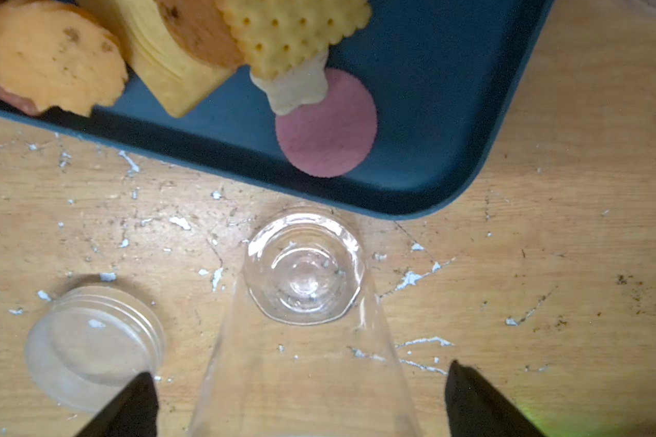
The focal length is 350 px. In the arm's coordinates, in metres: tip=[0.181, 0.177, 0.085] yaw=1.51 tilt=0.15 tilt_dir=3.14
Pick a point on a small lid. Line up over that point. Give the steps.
Small lid: at (97, 341)
Going straight down, the gripper lands at: (302, 250)
Error right in the image ≈ -0.111 m
Error up in the image ≈ -0.054 m
Image right, in the arm's axes = (cos(yaw), sin(yaw)) = (cos(1.51), sin(1.51)) = (0.061, 0.998)
Image up, in the arm's axes = (-sin(yaw), cos(yaw)) = (-0.998, 0.061)
Move = error right × image right + error up × image up = -0.111 × (0.061, 0.998) + (-0.054) × (-0.998, 0.061) = (0.047, -0.114) m
New position = tip + move = (0.181, 0.177) + (0.047, -0.114) = (0.228, 0.063) m
Length of the move = √(0.047² + (-0.114)²) = 0.123 m
Lined up before moving (within 0.02 m)? 0.123 ≥ 0.02, so no
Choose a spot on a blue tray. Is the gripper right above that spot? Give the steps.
Blue tray: at (438, 55)
Going straight down, the gripper lands at: (302, 250)
Error right in the image ≈ 0.055 m
Error up in the image ≈ 0.083 m
Image right, in the arm's axes = (cos(yaw), sin(yaw)) = (cos(1.51), sin(1.51)) = (0.061, 0.998)
Image up, in the arm's axes = (-sin(yaw), cos(yaw)) = (-0.998, 0.061)
Move = error right × image right + error up × image up = 0.055 × (0.061, 0.998) + 0.083 × (-0.998, 0.061) = (-0.079, 0.060) m
New position = tip + move = (0.181, 0.177) + (-0.079, 0.060) = (0.102, 0.237) m
Length of the move = √((-0.079)² + 0.060²) = 0.099 m
Lined up (within 0.02 m)? 0.099 ≥ 0.02, so no
